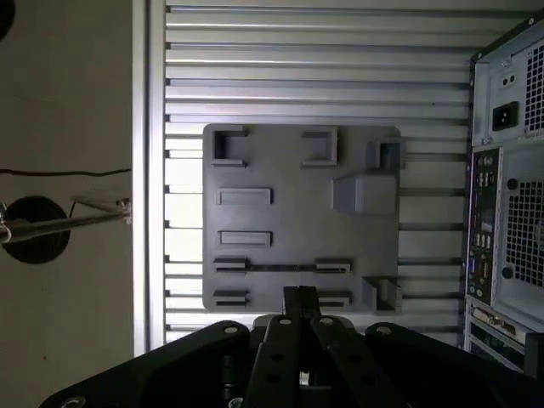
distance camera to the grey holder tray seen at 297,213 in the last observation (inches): 14.5
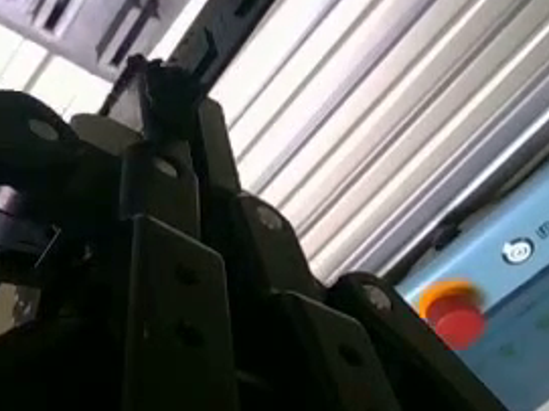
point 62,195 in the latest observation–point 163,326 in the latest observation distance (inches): 1.2
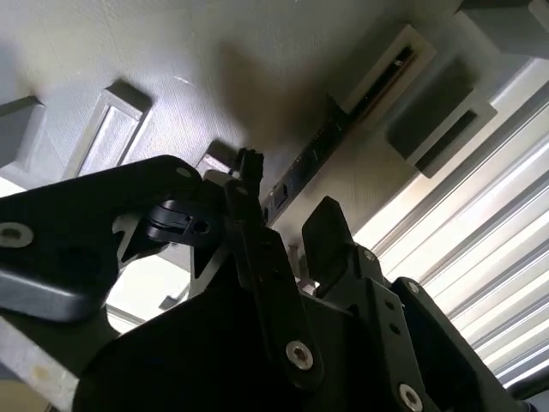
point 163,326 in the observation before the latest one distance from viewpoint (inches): 3.2
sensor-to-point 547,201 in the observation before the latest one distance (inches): 17.4
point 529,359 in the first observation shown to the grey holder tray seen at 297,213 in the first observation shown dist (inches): 9.1
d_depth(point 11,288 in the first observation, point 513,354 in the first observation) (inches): 33.6
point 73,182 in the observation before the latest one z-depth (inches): 4.2
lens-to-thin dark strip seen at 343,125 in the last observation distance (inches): 5.3
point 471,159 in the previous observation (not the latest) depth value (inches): 18.5
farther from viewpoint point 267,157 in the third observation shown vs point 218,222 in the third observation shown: point 267,157 in the third observation shown
